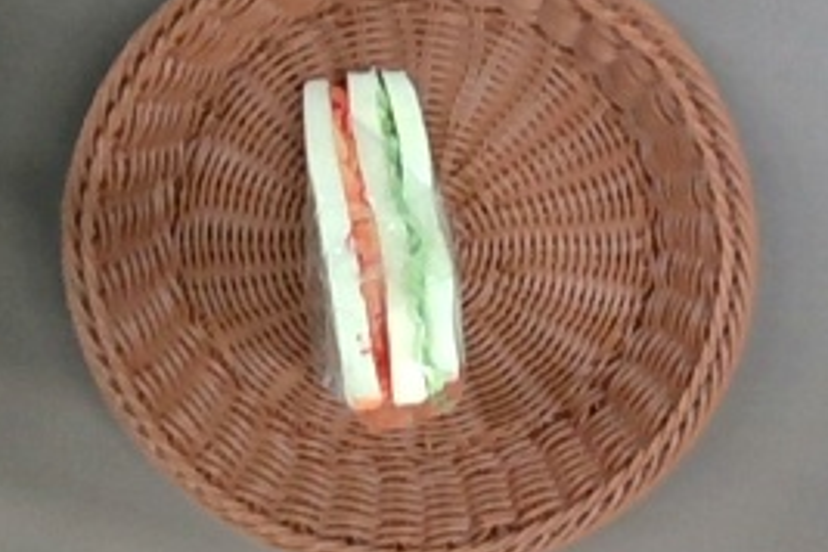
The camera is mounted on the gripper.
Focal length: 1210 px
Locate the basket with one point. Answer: (640, 221)
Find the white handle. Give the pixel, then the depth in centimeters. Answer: not found
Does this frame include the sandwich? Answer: yes
